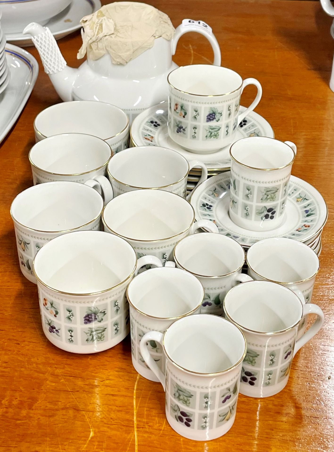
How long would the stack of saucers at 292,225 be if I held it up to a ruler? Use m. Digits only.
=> 0.128
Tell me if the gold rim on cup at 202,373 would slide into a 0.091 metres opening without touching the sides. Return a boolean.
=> true
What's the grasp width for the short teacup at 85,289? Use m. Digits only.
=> 0.072
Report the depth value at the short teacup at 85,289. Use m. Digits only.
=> 0.746
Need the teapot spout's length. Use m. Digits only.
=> 0.094
